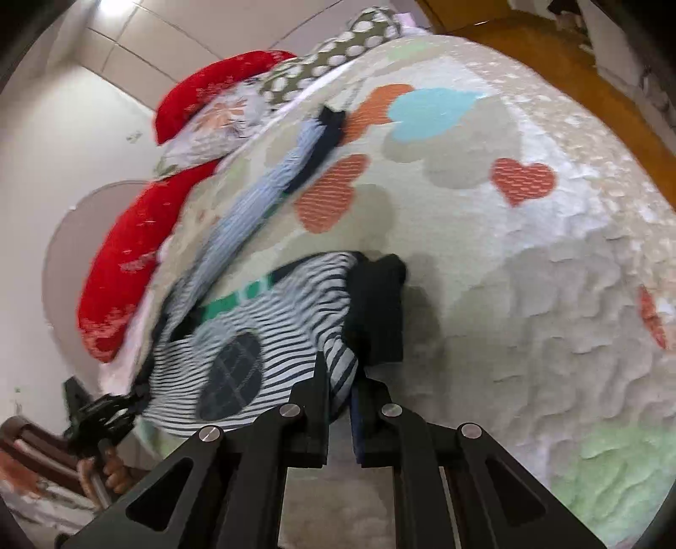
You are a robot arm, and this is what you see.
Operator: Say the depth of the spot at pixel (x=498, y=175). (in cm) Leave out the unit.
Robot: 12.5
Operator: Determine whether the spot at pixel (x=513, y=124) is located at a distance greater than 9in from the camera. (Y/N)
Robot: N
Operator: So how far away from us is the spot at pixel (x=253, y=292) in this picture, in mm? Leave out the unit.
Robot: 228
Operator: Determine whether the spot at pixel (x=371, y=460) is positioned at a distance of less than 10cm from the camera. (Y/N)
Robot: Y
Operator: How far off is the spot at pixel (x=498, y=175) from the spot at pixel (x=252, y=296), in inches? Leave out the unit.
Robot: 8.5
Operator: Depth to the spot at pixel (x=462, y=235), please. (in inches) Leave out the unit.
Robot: 5.1
